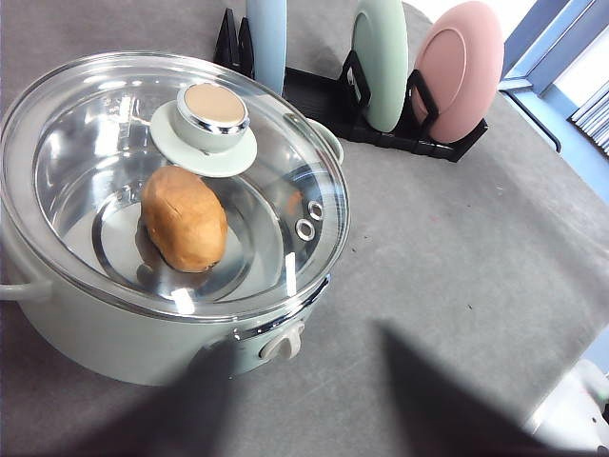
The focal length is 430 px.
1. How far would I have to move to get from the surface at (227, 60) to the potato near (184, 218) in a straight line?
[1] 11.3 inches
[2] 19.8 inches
[1] 11.3 inches
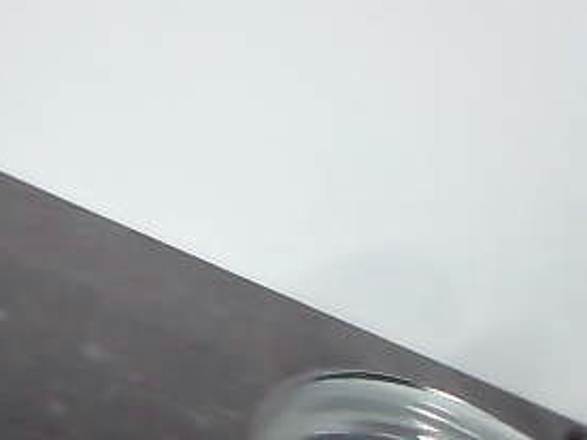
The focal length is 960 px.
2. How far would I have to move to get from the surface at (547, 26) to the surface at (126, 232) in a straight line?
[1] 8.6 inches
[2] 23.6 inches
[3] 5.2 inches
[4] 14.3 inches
[4] 14.3 inches
